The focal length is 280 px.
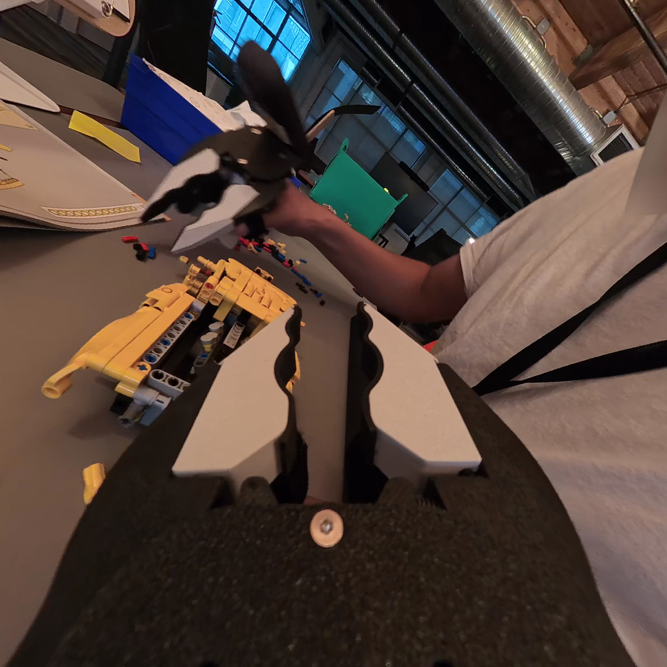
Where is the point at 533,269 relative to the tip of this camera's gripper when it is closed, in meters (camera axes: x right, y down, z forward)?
(0.212, -0.053, 0.144)

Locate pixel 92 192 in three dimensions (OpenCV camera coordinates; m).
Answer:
(-0.251, -0.146, 0.291)

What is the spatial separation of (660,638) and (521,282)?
265mm

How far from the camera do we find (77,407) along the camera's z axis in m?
0.151

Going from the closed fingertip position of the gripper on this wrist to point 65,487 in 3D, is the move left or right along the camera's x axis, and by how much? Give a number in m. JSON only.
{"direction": "left", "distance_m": 0.121}

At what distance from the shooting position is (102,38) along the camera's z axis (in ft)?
11.839

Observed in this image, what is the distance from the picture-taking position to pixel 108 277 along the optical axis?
22.7 cm

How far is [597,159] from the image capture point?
9.337ft

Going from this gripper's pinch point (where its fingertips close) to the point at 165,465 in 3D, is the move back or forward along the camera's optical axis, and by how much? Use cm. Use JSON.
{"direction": "back", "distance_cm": 8.9}

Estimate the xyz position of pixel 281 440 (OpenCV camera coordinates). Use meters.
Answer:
(-0.013, 0.027, 0.069)

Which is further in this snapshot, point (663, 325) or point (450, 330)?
point (450, 330)

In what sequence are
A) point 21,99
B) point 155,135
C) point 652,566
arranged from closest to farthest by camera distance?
1. point 652,566
2. point 21,99
3. point 155,135

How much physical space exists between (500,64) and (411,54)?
77.80 inches

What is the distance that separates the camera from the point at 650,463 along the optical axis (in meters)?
0.170

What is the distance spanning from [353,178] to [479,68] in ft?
13.224

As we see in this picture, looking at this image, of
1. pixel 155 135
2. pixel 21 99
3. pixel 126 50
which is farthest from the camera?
pixel 126 50

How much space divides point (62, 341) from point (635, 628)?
37.0 centimetres

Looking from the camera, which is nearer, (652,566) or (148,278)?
(652,566)

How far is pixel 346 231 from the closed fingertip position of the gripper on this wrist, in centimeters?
27.2

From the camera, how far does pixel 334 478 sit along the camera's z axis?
23.0 centimetres

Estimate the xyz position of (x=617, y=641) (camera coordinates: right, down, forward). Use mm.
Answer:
(42, 46, 41)

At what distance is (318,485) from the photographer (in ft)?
0.705

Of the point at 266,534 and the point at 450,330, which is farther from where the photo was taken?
the point at 450,330

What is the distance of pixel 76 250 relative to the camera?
0.741 ft

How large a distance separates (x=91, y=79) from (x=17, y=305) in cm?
66.4

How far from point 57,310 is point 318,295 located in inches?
13.97

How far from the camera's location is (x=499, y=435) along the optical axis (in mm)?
71
